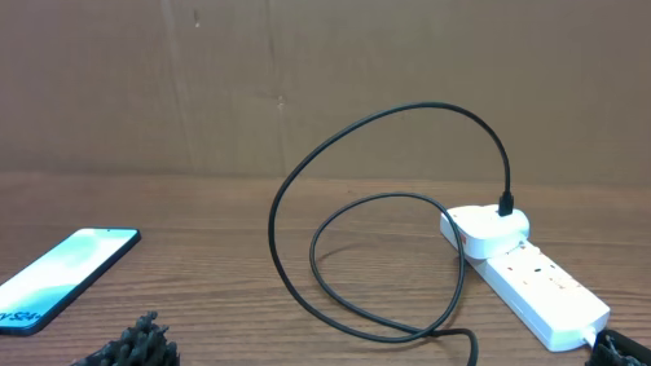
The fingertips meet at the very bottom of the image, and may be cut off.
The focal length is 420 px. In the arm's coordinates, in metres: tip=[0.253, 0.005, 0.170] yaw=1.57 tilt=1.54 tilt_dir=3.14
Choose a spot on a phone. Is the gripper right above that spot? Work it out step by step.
Phone: at (23, 303)
Spot straight below the gripper: below the image
Error right in the image: about -0.319 m
Error up in the image: about 0.214 m
Image right, in the arm's axes = (cos(yaw), sin(yaw)) = (cos(1.57), sin(1.57)) = (0.001, 1.000)
Image up, in the arm's axes = (-sin(yaw), cos(yaw)) = (-1.000, 0.001)
Move = error right * image right + error up * image up = -0.319 * (0.001, 1.000) + 0.214 * (-1.000, 0.001) = (-0.214, -0.319) m
New position = tip + move = (0.253, 0.005) + (-0.214, -0.319) = (0.039, -0.314) m
Length of the move = sqrt((-0.214)^2 + (-0.319)^2) = 0.384 m
Lined up (within 0.02 m)? 0.384 >= 0.02, so no
